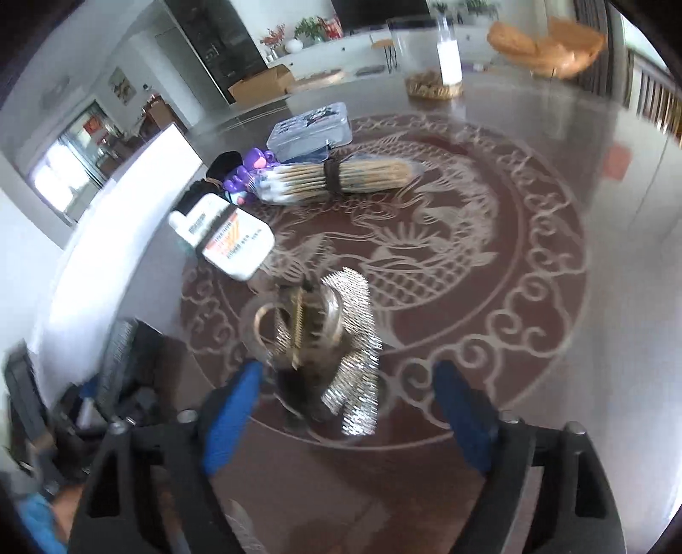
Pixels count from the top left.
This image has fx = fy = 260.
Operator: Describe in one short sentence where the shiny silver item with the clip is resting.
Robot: It is on top of the glossy brown table with the decorative pattern.
Operator: Depth ordering question: the glittering rhinestone bow hair clip located at (324, 341) in front of the spot at pixel (549, 174) relative to the camera? Return JSON.
Robot: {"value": true}
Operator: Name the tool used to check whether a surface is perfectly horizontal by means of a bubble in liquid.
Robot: A spirit level
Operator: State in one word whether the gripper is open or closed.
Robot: Open
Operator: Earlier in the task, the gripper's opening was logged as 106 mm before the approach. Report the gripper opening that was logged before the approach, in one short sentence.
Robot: The logged gripper opening was 106 mm.
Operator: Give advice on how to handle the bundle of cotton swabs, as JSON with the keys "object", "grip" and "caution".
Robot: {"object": "bundle of cotton swabs", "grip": "close gently around the middle, at the dark band", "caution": "avoid squeezing hard, as the thin sticks can bend or snap"}
